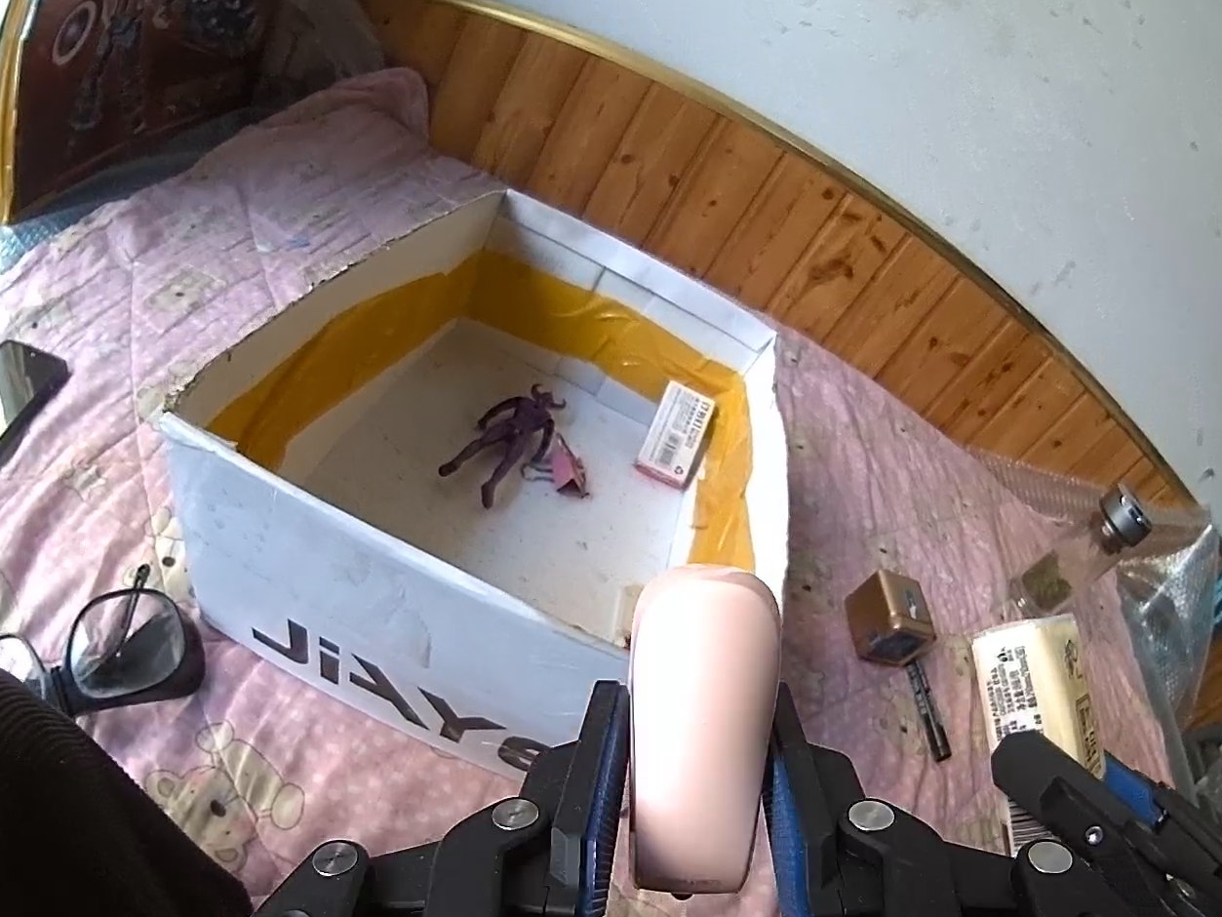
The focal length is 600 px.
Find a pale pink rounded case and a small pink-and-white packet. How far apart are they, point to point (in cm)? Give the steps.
Pale pink rounded case: at (701, 728), depth ≈ 9.0 cm
Small pink-and-white packet: at (677, 432), depth ≈ 42.6 cm
Gap across the image ≈ 10.9 cm
Depth gap = 42.6 - 9.0 = 33.6 cm
Distance = √(gap across the image² + depth gap²) = √(10.9² + 33.6²) = 35.3 cm
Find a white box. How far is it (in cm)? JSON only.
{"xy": [373, 573], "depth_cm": 16.2}
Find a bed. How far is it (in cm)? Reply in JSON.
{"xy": [285, 756], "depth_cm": 19.8}
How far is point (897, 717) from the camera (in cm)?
40.3
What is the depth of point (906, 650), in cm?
42.2
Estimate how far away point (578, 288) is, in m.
0.396
